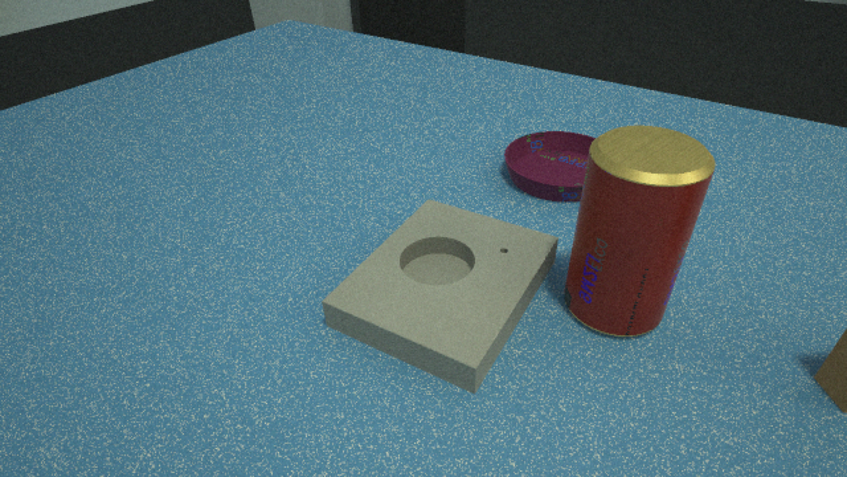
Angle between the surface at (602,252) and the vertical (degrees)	0
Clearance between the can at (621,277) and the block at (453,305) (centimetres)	1.7
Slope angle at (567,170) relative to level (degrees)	0
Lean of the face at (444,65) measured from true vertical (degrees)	90
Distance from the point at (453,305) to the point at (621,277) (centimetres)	10.4
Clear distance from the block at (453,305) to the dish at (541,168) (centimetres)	7.3
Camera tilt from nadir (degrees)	53
